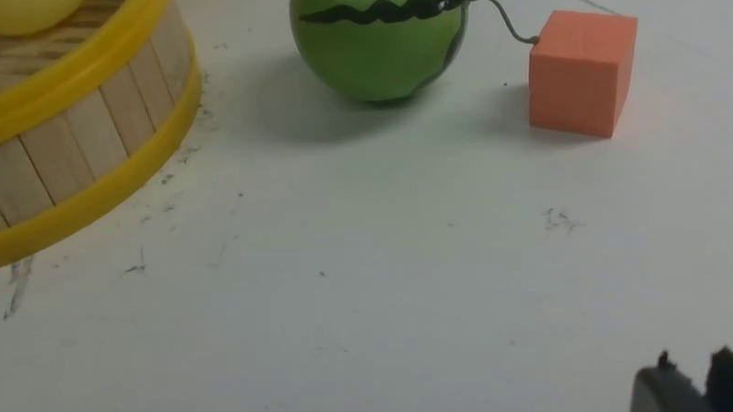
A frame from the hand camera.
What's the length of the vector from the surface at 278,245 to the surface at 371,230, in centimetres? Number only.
3.6
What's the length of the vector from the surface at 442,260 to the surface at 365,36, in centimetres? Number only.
9.9
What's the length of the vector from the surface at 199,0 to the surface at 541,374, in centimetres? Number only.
30.7
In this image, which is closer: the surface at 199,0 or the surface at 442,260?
surface at 442,260
